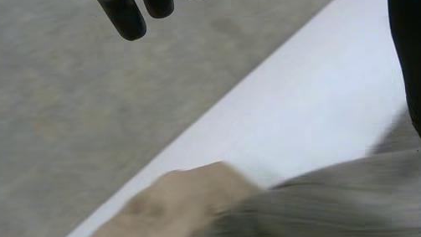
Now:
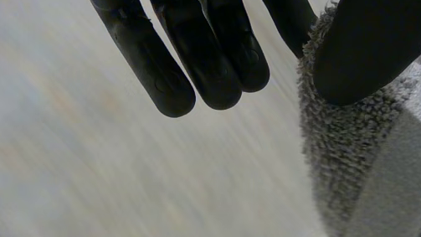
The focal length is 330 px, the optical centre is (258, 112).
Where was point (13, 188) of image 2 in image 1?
out of view
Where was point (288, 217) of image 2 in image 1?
[170, 95]
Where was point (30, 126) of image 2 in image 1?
out of view
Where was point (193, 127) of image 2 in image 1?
[58, 2]
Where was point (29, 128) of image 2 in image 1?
out of view
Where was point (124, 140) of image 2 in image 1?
out of view
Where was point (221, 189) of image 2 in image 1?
[97, 68]
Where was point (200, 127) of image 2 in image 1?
[66, 2]
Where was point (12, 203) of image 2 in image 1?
out of view
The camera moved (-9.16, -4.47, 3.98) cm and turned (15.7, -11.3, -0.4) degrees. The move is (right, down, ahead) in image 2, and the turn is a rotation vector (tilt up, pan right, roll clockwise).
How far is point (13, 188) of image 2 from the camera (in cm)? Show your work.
In image 1: out of view, so can't triangulate
Estimated depth ≈ 43.9 cm
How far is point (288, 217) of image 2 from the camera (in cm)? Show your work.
In image 1: (170, 95)
Lens distortion: small
With the camera's turn undone = (170, 95) rotated by (-15.7, 11.3, 0.4) degrees = (236, 186)
Parallax in x = 236 - 288 = -52 px
Pixels from centre = 236 - 258 = -22 px
Depth = (focal length * move right - pixels from centre * move ahead) / parallax = (330 * (-9.16) - (-22) * 3.98) / (-52) = (-3022.8 - (-87.56)) / (-52) = -2935.24 / (-52) = 56.4 cm
